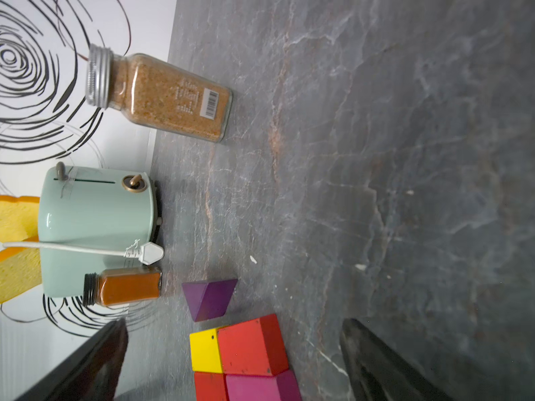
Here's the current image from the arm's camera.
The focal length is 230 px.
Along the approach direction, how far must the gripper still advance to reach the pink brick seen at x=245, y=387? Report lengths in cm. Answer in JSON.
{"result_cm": 2}
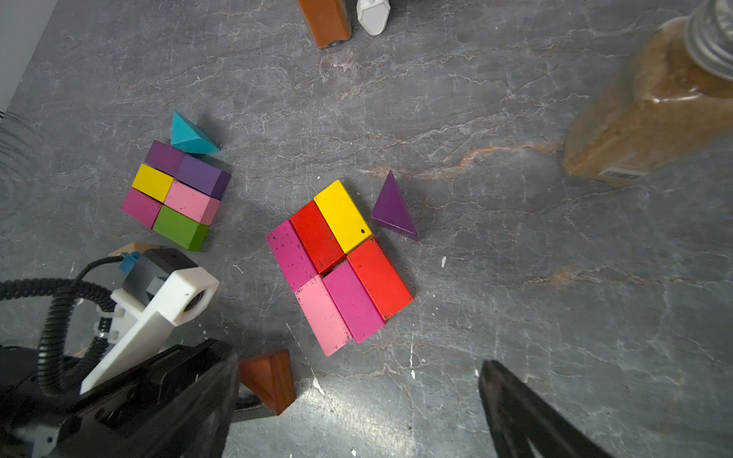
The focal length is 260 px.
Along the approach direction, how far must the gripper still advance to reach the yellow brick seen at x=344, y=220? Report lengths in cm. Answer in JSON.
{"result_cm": 15}
